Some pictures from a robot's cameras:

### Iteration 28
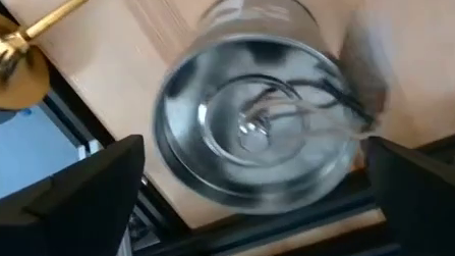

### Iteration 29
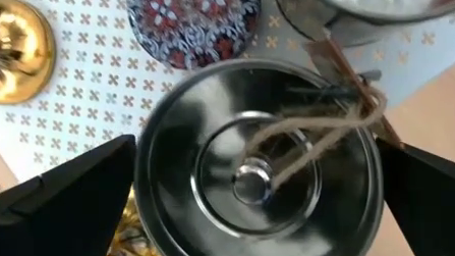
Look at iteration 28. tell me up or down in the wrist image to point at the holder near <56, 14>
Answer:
up
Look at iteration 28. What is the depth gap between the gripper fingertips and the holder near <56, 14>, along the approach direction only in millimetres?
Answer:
78 millimeters
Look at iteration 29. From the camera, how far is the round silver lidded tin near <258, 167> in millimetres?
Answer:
90 millimeters
